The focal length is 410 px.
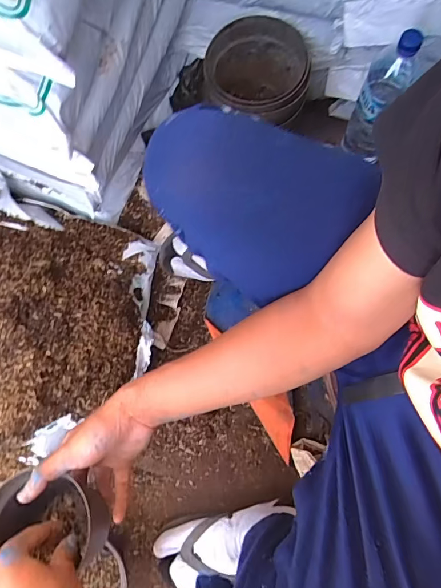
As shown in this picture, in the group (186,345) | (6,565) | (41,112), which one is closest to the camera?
(6,565)

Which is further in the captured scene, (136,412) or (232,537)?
(232,537)

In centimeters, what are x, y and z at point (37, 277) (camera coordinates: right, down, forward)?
(-28.2, -2.6, 63.7)

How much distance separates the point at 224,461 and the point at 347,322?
0.45m

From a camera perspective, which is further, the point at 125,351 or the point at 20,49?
the point at 125,351

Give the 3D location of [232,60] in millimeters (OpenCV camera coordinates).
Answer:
(21, -404, 715)

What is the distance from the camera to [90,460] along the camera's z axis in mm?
419

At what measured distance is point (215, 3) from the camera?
71.6cm

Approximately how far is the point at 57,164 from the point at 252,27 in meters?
0.40

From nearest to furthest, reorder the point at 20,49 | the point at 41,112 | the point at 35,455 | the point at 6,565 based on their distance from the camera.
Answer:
the point at 6,565 → the point at 20,49 → the point at 41,112 → the point at 35,455

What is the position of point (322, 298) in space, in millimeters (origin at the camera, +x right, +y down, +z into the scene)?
(99, 5, 402)

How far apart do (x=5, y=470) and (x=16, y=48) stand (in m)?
0.60

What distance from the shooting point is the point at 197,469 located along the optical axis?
0.74 meters

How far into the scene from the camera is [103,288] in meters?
0.71

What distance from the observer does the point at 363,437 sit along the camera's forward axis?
1.410ft

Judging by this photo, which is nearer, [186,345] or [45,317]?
[45,317]

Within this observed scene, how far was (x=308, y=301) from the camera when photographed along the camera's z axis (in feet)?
1.35

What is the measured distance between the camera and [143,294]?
2.532 ft

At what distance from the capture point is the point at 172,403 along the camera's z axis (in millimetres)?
444

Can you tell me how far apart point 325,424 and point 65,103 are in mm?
647

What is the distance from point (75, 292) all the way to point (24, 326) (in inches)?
3.96

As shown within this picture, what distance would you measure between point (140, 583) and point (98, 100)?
0.75 m

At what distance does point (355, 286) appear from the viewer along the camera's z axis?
0.38 m
